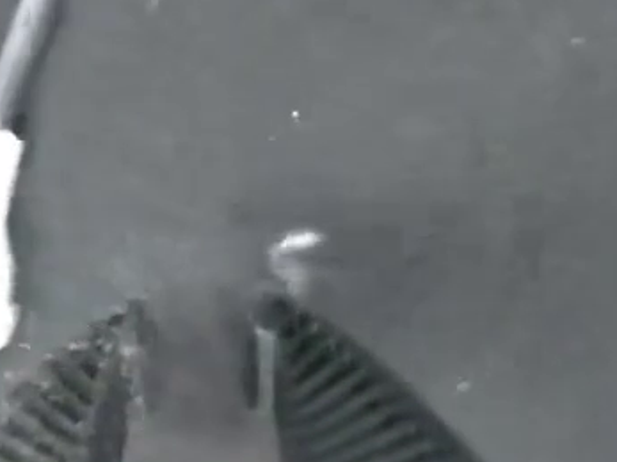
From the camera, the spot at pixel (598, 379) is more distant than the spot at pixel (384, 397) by 7.2cm.
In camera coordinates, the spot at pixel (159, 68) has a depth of 13.9cm.
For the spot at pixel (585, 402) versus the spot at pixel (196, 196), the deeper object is the spot at pixel (585, 402).
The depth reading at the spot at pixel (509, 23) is 14.6cm.
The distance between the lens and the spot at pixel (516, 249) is 16.4cm.
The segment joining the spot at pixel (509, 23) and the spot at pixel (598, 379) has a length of 7.9cm.
